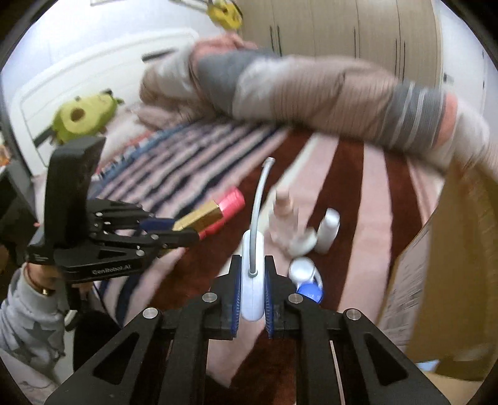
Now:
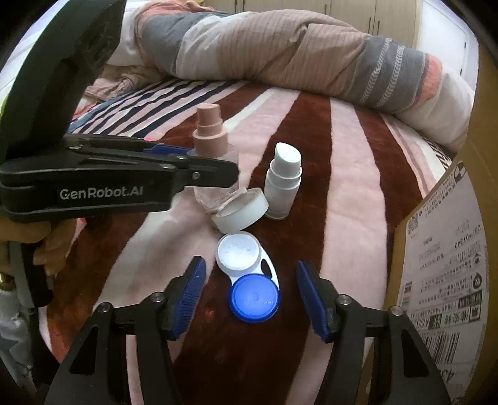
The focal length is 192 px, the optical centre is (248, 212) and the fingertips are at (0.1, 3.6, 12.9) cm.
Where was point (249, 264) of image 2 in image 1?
[307, 278]
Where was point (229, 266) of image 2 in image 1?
[296, 278]
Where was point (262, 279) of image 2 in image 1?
[314, 286]
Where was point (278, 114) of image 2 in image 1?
[323, 166]
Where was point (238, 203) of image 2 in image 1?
[300, 240]
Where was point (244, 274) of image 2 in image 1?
[304, 283]
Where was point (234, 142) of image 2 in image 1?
[294, 194]
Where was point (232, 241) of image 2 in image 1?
[298, 264]
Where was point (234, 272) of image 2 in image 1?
[298, 282]
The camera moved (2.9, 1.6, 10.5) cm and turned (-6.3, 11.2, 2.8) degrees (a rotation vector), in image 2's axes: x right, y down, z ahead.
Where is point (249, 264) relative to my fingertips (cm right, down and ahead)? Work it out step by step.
Same point in image 1: (307, 278)
Lens distortion: too large to triangulate
Estimated depth: about 11.8 cm
Right of the camera = (x - centre x) * depth / focal length = (249 - 248) * 11.8 / 192 = 0.1 cm
Down from the camera = (y - centre y) * depth / focal length = (264 - 212) * 11.8 / 192 = 3.2 cm
From the fingertips = (right, down, depth) - fingertips = (0.1, 3.2, 11.8) - (0.1, 3.6, 12.9) = (0.0, -0.4, -1.1) cm
Between the fingers? yes
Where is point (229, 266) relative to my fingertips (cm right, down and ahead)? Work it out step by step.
Same point in image 1: (296, 278)
Lens distortion: too large to triangulate
Estimated depth: about 11.8 cm
Right of the camera = (x - centre x) * depth / focal length = (229 - 248) * 11.8 / 192 = -1.2 cm
Down from the camera = (y - centre y) * depth / focal length = (266 - 212) * 11.8 / 192 = 3.3 cm
From the fingertips = (right, down, depth) - fingertips = (-1.2, 3.3, 11.8) - (0.1, 3.6, 12.9) = (-1.3, -0.3, -1.1) cm
Between the fingers? yes
